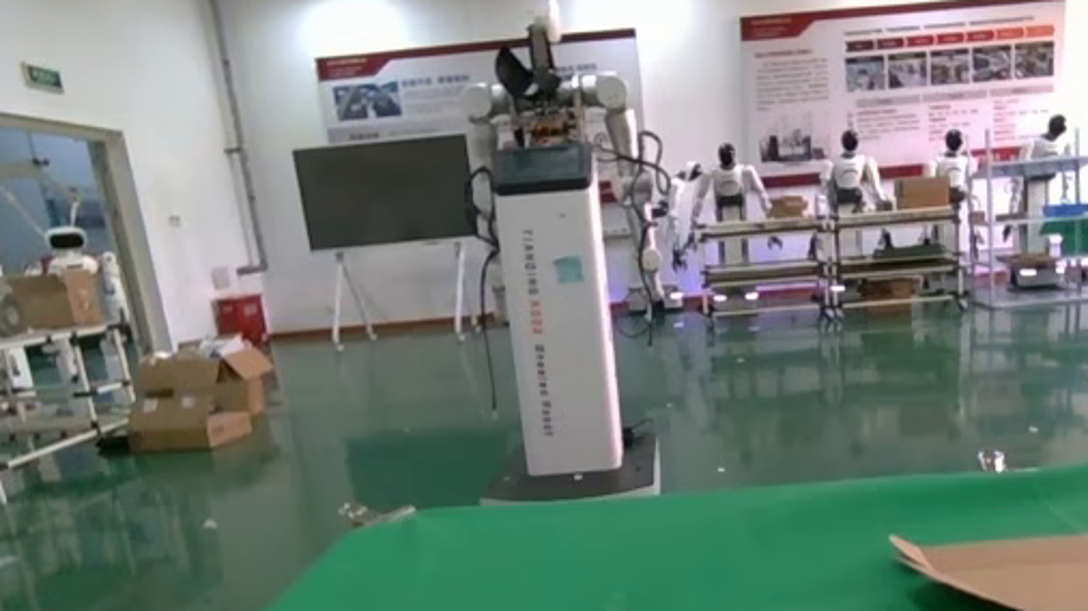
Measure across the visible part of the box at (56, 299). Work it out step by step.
Real size ≈ 28.3 cm
Opposite edges: (53, 274), (60, 327)
Size in the image = √((60 − 53)² + (327 − 274)²) = 53 px
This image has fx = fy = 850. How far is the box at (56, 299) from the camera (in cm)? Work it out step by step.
Depth = focal length × real size ÷ size in the image = 850 × 28.3 ÷ 53 = 453.9 cm
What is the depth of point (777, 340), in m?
5.264
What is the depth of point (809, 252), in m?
5.995
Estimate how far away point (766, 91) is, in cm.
649.9
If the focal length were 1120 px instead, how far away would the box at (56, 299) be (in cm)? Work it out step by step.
Depth = focal length × real size ÷ size in the image = 1120 × 28.3 ÷ 53 = 598.0 cm
